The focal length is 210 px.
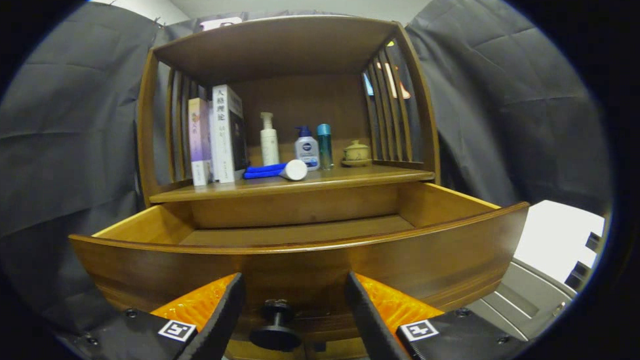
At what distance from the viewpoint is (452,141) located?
0.963 m

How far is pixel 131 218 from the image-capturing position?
0.244 m

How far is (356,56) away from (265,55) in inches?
10.10

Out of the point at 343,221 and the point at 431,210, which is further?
the point at 343,221

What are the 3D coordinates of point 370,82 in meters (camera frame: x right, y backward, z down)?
(0.162, -0.586, -0.345)

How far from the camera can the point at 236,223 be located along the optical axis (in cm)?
46.9

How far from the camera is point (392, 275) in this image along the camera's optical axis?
0.153m

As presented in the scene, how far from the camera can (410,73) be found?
34.9 centimetres

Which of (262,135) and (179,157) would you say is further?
(262,135)

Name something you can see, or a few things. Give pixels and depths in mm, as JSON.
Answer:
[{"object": "small lidded pot", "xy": [357, 155], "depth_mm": 604}, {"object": "small blue-and-white bottle", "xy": [306, 149], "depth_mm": 576}, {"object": "white pump bottle", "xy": [269, 140], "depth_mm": 576}, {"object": "wooden drawer", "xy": [295, 258], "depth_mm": 143}]

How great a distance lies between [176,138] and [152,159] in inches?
5.36

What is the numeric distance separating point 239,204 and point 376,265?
386mm

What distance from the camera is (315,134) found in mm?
690

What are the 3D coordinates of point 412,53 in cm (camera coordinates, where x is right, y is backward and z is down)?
(18.7, -32.2, -28.7)

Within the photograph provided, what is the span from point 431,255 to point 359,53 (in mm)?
596

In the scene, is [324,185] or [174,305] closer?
[174,305]

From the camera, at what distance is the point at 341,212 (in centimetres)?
48.4

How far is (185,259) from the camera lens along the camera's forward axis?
135mm
